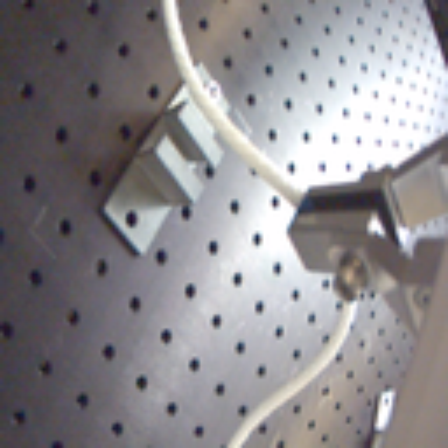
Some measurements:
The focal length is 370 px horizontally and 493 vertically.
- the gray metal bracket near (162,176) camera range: 18.3 centimetres
